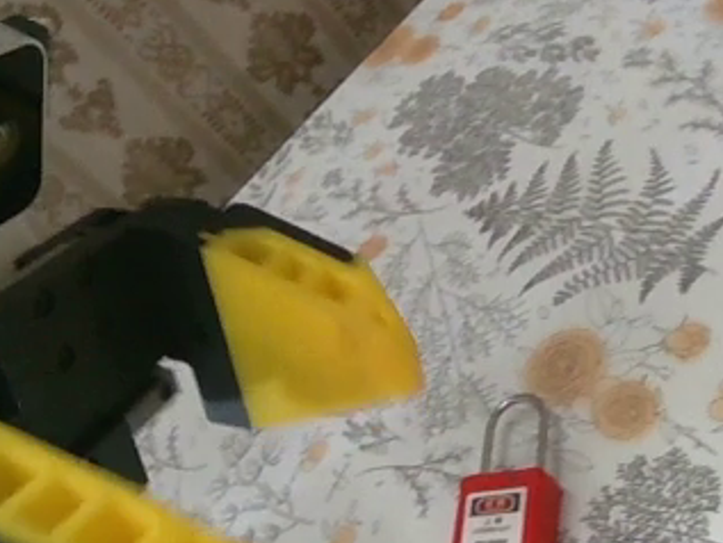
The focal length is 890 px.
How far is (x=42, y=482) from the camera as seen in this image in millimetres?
165

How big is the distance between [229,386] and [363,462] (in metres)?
0.201

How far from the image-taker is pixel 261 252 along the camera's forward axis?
235mm

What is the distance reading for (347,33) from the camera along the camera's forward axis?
768 millimetres

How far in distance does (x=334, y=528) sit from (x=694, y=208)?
22.7 cm

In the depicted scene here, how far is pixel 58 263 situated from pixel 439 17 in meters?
0.498

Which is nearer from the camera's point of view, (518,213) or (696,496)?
(696,496)

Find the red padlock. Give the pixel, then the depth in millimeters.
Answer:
(509, 535), 335 millimeters

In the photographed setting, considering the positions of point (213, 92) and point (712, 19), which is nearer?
point (712, 19)

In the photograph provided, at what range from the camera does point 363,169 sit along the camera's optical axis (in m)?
0.596

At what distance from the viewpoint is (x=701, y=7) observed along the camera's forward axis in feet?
1.612

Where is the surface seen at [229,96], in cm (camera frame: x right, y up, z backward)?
(-10.5, 14.0, -74.3)

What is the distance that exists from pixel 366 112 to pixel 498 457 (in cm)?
32.7

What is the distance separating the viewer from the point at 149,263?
0.239 metres

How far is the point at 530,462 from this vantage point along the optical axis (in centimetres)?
37.5

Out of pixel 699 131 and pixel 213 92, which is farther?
pixel 213 92

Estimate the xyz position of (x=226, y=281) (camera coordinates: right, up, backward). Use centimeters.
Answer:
(-3.3, -0.3, -22.8)

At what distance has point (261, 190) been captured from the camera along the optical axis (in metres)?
0.665
